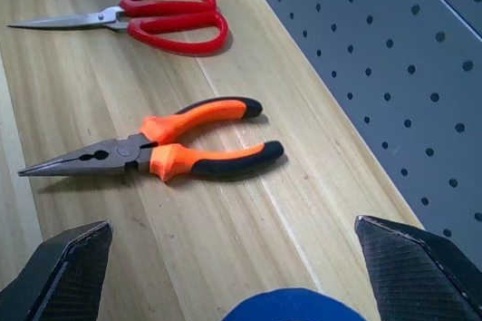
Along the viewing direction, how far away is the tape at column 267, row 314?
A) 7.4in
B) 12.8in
A
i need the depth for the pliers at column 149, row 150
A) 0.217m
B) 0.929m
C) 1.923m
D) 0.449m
A
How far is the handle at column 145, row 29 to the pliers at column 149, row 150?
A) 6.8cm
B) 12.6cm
B
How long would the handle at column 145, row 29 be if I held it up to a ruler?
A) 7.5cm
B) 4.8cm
A
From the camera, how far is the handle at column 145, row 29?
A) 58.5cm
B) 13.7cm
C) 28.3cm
C
